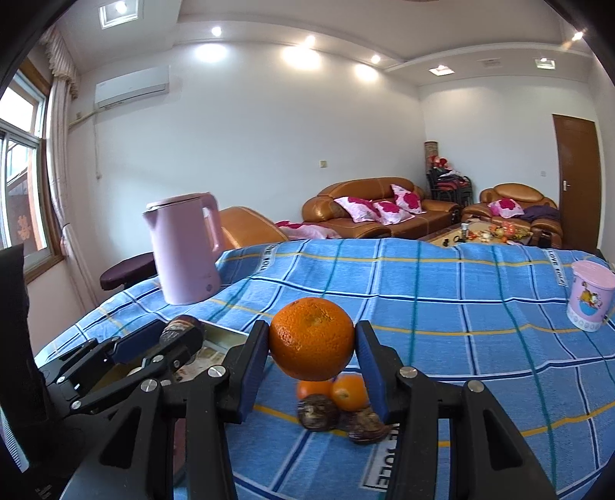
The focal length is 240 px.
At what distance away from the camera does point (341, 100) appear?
258.5 cm

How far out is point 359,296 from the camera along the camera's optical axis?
14.81 inches

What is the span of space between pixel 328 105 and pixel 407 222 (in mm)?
1784

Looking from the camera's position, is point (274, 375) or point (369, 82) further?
point (369, 82)

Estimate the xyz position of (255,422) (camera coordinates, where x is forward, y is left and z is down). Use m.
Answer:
(0.183, 0.051, 0.149)

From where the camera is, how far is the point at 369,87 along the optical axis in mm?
2748

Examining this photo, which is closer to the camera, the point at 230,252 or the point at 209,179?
the point at 230,252

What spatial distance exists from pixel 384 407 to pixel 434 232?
9.480ft

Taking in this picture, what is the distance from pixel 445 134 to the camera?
3273 millimetres

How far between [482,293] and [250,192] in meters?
2.332

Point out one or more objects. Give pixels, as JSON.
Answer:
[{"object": "pink printed cup", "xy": [590, 294]}]

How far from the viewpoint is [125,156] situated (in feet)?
4.981

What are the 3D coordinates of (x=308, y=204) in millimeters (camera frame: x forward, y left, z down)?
(2594, 24, -673)

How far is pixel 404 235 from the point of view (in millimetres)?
2220

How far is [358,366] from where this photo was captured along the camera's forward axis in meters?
0.238

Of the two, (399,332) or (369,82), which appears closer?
(399,332)

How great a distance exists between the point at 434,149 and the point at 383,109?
52.65 inches

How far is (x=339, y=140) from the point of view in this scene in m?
2.711
